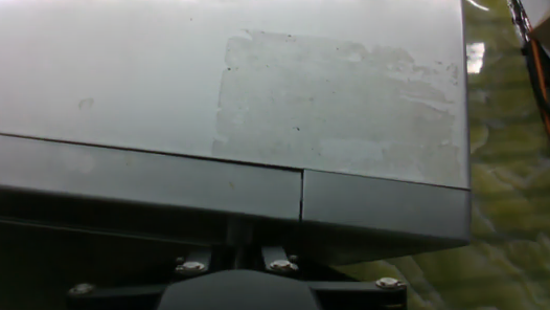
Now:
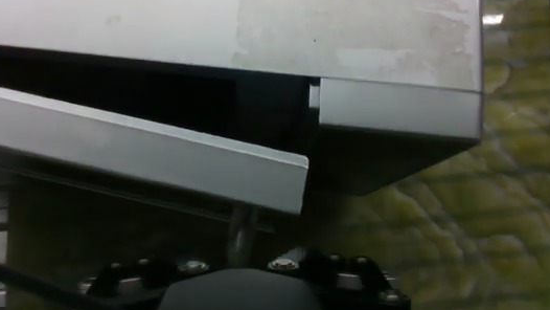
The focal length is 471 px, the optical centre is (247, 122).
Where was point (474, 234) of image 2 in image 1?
[456, 302]
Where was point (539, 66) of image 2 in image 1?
[516, 128]
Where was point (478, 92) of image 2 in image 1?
[466, 189]
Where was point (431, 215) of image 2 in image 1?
[412, 284]
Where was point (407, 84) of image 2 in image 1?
[393, 178]
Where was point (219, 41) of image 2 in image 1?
[197, 127]
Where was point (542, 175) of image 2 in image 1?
[522, 240]
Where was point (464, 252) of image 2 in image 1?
out of view
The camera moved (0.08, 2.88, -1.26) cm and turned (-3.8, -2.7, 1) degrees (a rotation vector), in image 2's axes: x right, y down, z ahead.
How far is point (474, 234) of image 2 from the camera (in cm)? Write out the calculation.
Match in image 1: (456, 302)
Lens distortion: small
Corrected for the turn = (456, 302) rotated by (3.8, 2.7, -1) degrees = (481, 267)
Parallax in y = 267 - 234 = 33 px
Pixels from centre = 267 - 122 = 145 px
Depth = (focal length * move down - pixels from centre * move ahead) / parallax = (471 * 2.88 - 145 * (-1.26)) / 33 = (1356.48 - (-182.7)) / 33 = 1539.18 / 33 = 46.6 cm
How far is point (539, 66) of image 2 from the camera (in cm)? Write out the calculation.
Match in image 1: (516, 128)
Lens distortion: small
Corrected for the turn = (516, 128) rotated by (3.8, 2.7, -1) degrees = (547, 91)
Parallax in y = 91 - 66 = 25 px
Pixels from centre = 91 - 122 = -31 px
Depth = (focal length * move down - pixels from centre * move ahead) / parallax = (471 * 2.88 - (-31) * (-1.26)) / 25 = (1356.48 - 39.06) / 25 = 1317.42 / 25 = 52.7 cm
